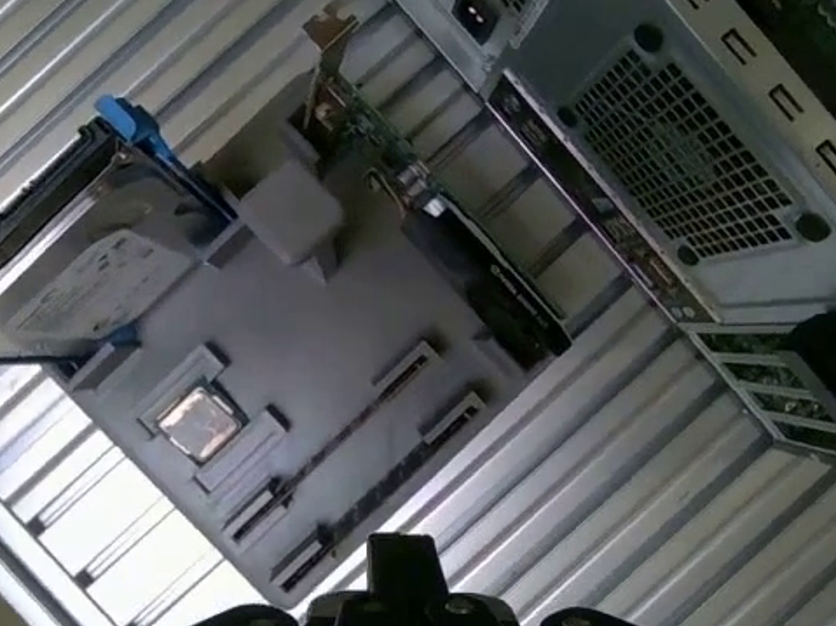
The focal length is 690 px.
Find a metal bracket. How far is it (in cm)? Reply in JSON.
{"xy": [325, 42], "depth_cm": 24.9}
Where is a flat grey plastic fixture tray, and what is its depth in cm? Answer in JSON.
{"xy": [337, 326], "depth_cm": 36.9}
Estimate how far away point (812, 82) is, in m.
0.222
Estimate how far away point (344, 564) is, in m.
0.376
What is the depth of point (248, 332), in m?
0.369
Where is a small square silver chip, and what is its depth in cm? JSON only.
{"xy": [199, 422], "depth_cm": 36.3}
